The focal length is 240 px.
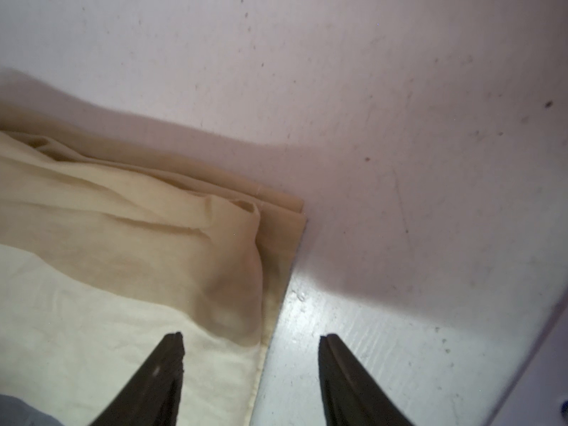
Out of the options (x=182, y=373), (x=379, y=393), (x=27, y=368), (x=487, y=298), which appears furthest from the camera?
(x=27, y=368)

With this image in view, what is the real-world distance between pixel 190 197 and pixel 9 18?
12.4cm

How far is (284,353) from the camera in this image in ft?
0.416

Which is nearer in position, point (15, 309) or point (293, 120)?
point (293, 120)

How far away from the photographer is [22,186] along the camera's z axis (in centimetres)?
9.9

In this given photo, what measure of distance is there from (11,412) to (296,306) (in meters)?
0.218

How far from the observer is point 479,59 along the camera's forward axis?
94mm

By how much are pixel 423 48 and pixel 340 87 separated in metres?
0.031

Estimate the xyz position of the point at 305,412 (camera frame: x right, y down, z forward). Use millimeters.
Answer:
(11, 103, 134)

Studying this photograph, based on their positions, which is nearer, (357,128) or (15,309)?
(357,128)

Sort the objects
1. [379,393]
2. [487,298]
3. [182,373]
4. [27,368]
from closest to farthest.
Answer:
[379,393] → [182,373] → [487,298] → [27,368]

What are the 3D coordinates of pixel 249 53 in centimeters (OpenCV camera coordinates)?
(-1.5, -6.2, 9.8)

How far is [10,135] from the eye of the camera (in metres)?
0.106

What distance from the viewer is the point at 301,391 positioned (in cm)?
13.1

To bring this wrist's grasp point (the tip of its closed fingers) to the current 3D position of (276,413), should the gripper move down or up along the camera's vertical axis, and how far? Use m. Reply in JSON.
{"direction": "down", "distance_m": 0.056}

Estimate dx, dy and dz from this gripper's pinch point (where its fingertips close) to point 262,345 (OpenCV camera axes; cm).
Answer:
(-0.2, 1.4, 3.0)

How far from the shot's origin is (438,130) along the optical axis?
100 millimetres

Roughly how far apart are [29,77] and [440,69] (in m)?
0.187

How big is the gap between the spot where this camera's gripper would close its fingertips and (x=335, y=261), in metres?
0.048

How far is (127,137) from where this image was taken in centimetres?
11.0

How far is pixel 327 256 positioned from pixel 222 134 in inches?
2.80

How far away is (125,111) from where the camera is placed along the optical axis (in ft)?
0.351

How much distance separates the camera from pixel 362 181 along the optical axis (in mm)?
105

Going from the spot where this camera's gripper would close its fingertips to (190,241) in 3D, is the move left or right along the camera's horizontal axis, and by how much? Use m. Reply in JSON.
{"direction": "left", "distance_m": 0.033}

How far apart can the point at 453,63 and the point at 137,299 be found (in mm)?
164

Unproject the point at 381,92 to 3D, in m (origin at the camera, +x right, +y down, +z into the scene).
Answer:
(0.038, -0.044, 0.098)

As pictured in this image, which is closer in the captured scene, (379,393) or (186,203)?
(379,393)
